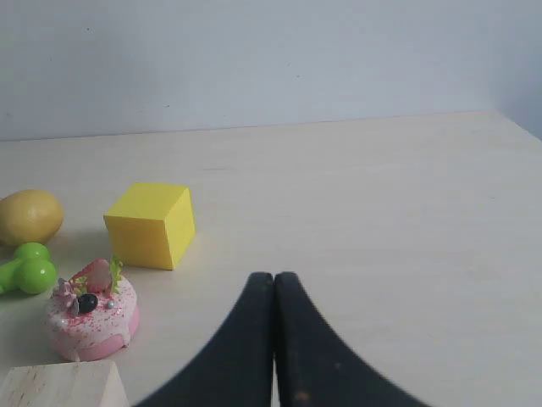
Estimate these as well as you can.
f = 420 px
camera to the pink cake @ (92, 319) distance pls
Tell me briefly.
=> It's about 0.299 m away.
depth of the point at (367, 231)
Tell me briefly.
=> Roughly 0.438 m.
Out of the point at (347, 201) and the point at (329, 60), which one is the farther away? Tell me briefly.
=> The point at (329, 60) sits farther back.
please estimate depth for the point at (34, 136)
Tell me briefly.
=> Approximately 0.671 m.
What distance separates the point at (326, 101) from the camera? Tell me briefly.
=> 0.676 m, roughly.
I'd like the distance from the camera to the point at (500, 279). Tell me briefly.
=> It's roughly 0.374 m from the lens.
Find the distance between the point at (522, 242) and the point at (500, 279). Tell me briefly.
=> Approximately 0.067 m.
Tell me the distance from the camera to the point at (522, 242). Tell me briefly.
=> Somewhere near 0.416 m.
